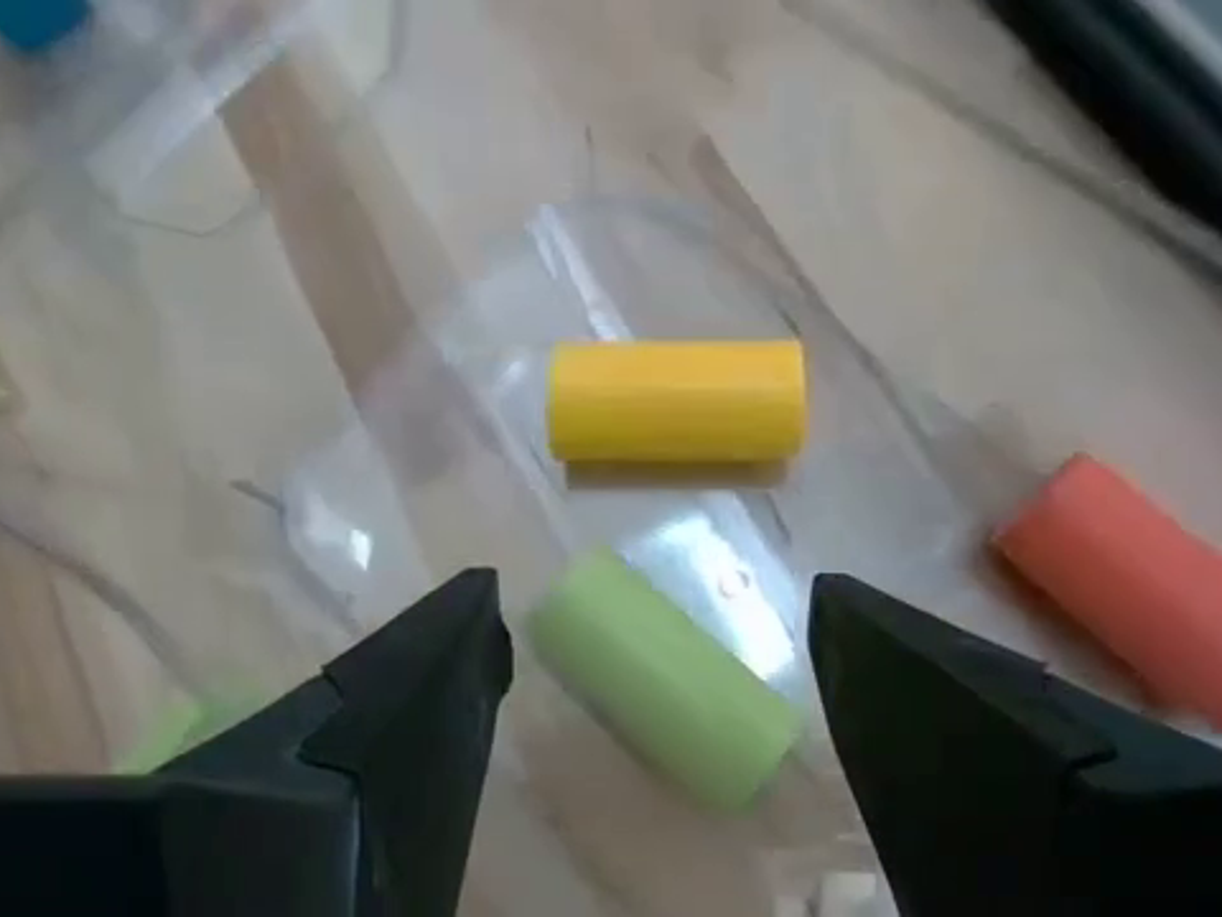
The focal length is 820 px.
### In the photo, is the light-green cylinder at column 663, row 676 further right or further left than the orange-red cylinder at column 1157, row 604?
Left

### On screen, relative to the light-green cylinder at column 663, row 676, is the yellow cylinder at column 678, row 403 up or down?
Up

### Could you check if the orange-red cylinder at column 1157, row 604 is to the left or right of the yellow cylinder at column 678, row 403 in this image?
Right

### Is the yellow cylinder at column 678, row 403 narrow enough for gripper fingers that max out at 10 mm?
No

